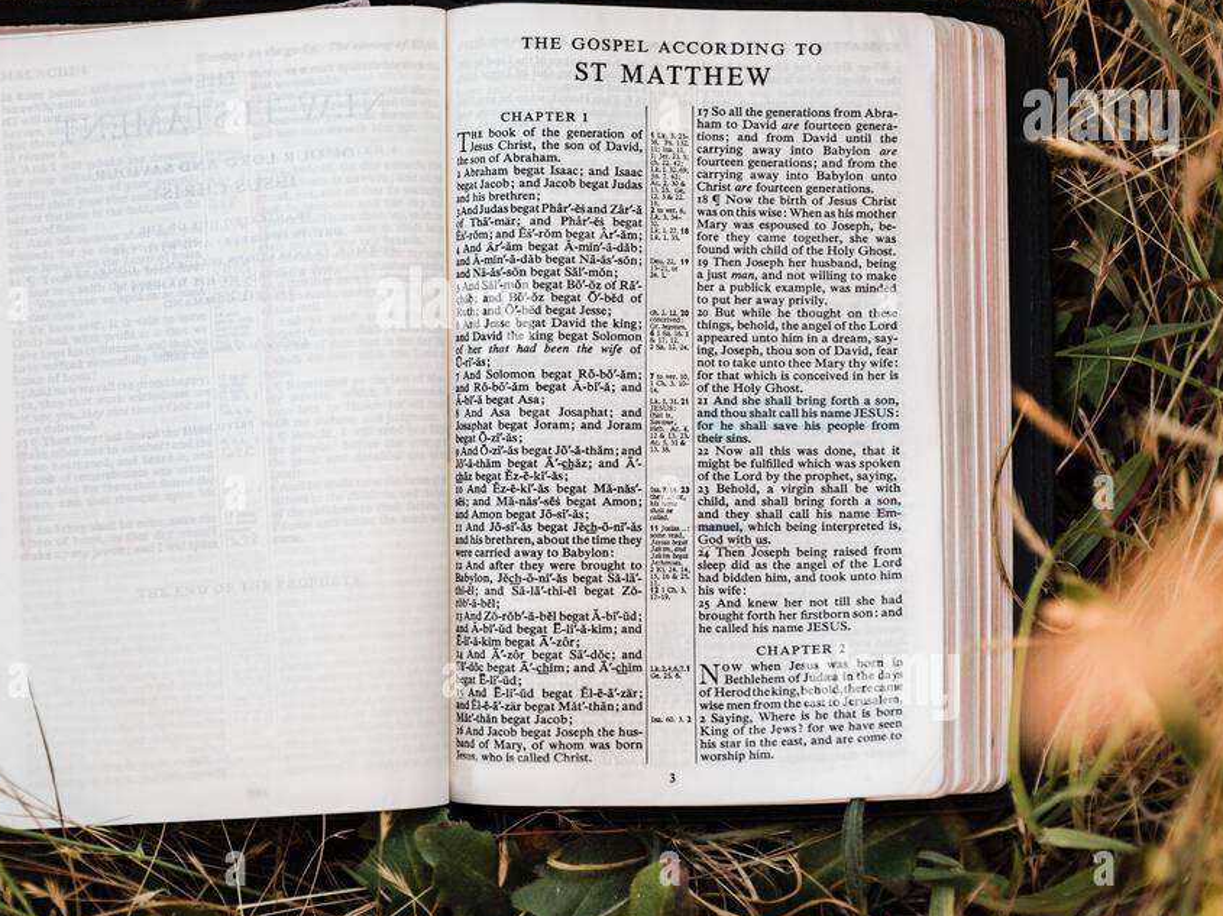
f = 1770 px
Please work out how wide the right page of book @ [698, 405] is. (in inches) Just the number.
4.9
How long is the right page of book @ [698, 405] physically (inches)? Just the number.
8.0
